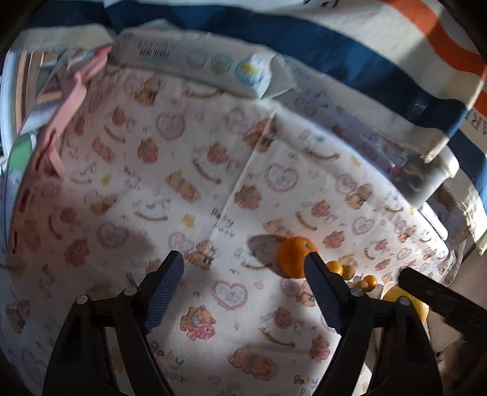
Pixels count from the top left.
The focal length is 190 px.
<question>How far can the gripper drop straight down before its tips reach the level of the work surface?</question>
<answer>6.2 centimetres</answer>
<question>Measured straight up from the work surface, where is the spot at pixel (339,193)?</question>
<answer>10.2 centimetres</answer>
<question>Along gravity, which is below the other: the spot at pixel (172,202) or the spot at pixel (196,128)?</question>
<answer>the spot at pixel (172,202)</answer>
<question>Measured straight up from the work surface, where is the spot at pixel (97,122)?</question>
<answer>6.3 centimetres</answer>
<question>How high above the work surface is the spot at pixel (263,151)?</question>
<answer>10.2 centimetres</answer>
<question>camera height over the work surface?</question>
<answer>16.2 centimetres</answer>
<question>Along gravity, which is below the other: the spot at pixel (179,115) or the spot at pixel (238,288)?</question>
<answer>the spot at pixel (238,288)</answer>
